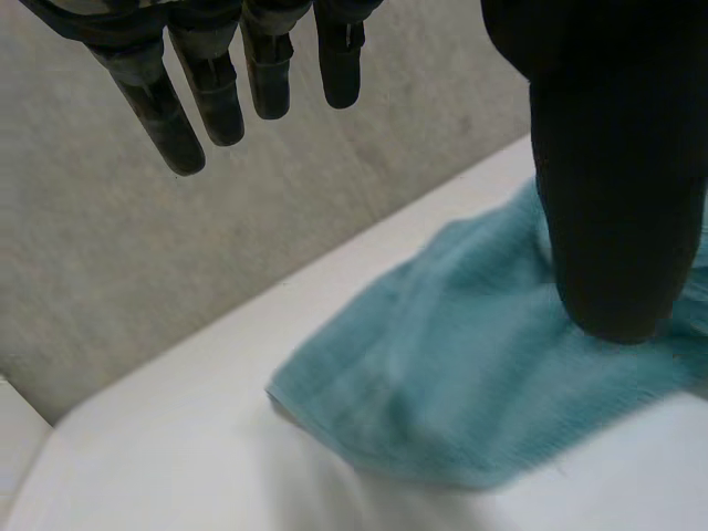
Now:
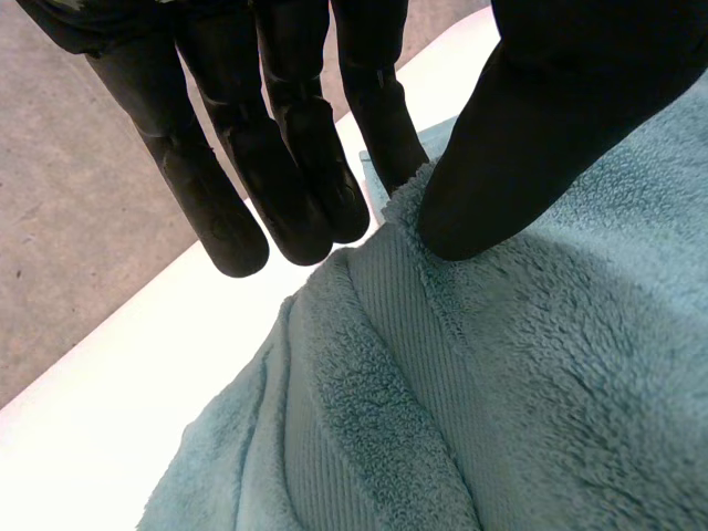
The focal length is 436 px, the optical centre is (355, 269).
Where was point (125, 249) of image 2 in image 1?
[310, 228]
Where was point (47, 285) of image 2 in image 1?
[253, 244]
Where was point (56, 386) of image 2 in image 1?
[248, 321]
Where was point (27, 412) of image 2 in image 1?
[227, 333]
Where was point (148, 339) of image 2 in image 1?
[322, 303]
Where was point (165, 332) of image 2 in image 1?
[336, 301]
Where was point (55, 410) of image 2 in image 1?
[250, 338]
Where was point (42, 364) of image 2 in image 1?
[237, 302]
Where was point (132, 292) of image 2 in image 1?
[307, 263]
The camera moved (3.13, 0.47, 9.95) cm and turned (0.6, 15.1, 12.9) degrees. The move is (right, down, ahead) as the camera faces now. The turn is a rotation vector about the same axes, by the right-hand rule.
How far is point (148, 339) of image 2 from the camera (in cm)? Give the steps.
In image 1: (322, 303)
Lens distortion: small
With the camera's turn undone = (322, 303) rotated by (-0.6, -15.1, -12.9) degrees = (212, 330)
Disparity in x = 212 − 148 = 64 px
Pixels from centre = 212 − 355 = -143 px
Depth = (focal length × move right − pixels from centre × move ahead) ÷ disparity = (436 × 3.13 − (-143) × 9.95) ÷ 64 = (1364.68 − (-1422.85)) ÷ 64 = 2787.53 ÷ 64 = 43.6 cm
